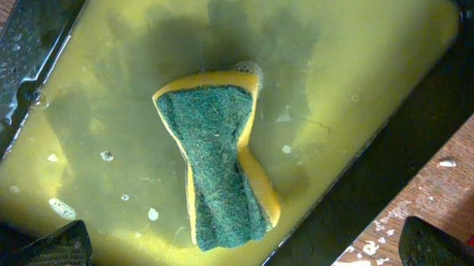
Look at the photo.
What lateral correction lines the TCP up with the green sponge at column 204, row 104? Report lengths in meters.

Left 0.019 m.

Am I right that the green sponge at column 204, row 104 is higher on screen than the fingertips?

Yes.

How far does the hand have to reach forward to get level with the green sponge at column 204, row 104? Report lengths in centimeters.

Approximately 6.5 cm.

